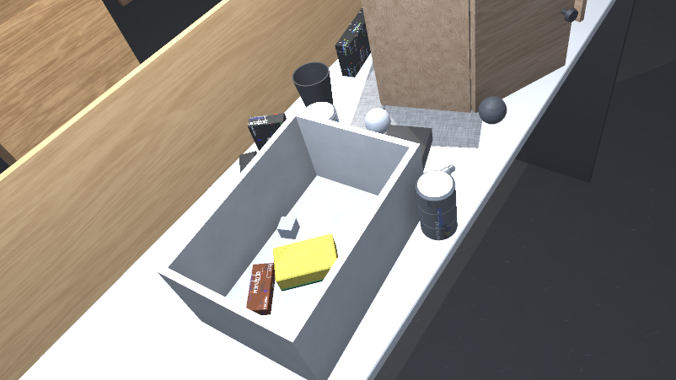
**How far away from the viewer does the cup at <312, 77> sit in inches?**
~46.8 inches

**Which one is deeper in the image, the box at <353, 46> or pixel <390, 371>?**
pixel <390, 371>

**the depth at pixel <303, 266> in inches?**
~35.4 inches

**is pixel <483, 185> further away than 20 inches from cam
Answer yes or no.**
yes

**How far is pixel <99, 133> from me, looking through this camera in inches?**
~46.2 inches

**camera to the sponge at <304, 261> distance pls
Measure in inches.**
~35.6 inches

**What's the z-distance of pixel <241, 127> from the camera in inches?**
~60.1 inches

